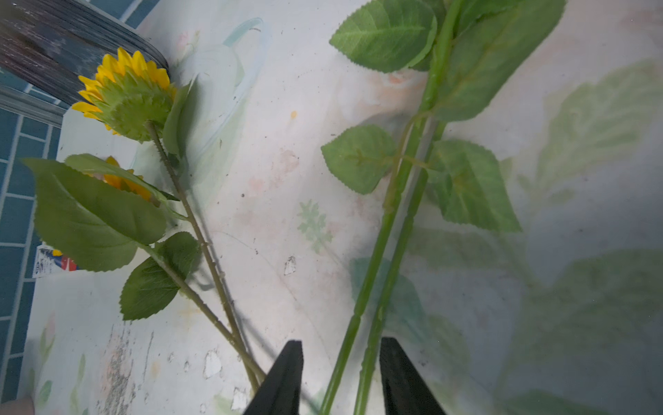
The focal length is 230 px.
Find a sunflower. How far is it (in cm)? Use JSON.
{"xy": [130, 92], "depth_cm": 21.5}
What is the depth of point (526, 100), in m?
0.108
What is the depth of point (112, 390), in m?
0.236
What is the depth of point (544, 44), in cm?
10.8
